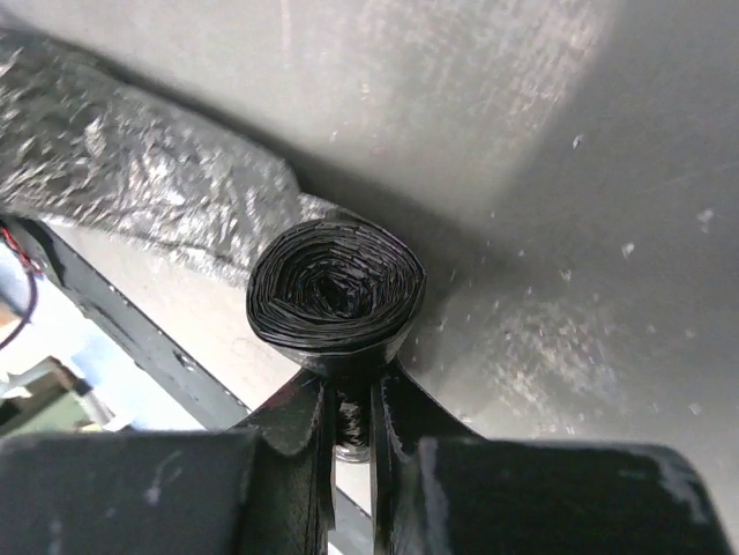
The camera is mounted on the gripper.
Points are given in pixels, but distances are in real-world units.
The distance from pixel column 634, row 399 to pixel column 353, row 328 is 0.07 meters.
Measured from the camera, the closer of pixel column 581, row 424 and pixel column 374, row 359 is pixel column 374, row 359.
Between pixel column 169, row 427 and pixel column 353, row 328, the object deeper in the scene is pixel column 169, row 427.
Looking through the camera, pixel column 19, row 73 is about 0.16 meters away.
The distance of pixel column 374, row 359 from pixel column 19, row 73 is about 0.16 meters.
